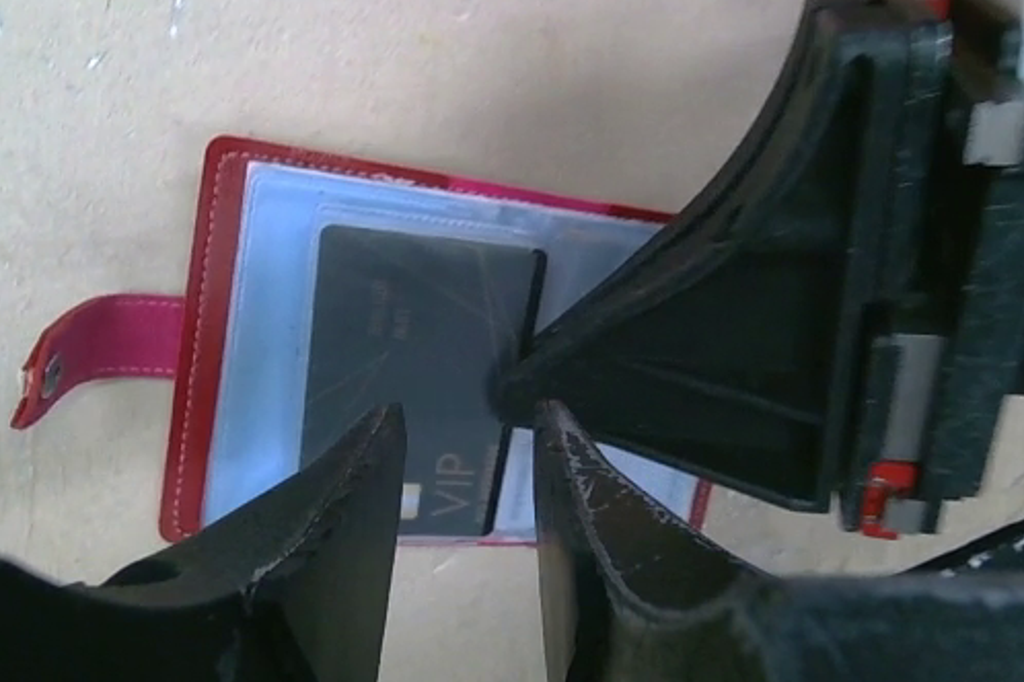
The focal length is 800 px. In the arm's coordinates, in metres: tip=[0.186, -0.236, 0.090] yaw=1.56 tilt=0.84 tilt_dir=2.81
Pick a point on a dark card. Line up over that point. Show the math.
Dark card: pixel (422, 317)
Spot straight below the gripper: (405, 376)
Gap right in the image ≈ 0.004 m
Gap up in the image ≈ 0.015 m
Image right, in the arm's axes = (cos(yaw), sin(yaw)) = (cos(1.56), sin(1.56)) = (0.011, 1.000)
Image up, in the arm's axes = (-sin(yaw), cos(yaw)) = (-1.000, 0.011)
Move = gap right × image right + gap up × image up = 0.004 × (0.011, 1.000) + 0.015 × (-1.000, 0.011) = (-0.015, 0.004) m
Goal = tip + move = (0.186, -0.236) + (-0.015, 0.004) = (0.171, -0.232) m
Distance to move = √((-0.015)² + 0.004²) = 0.016 m
Lined up already (within 0.02 m)? 0.016 < 0.02, so yes
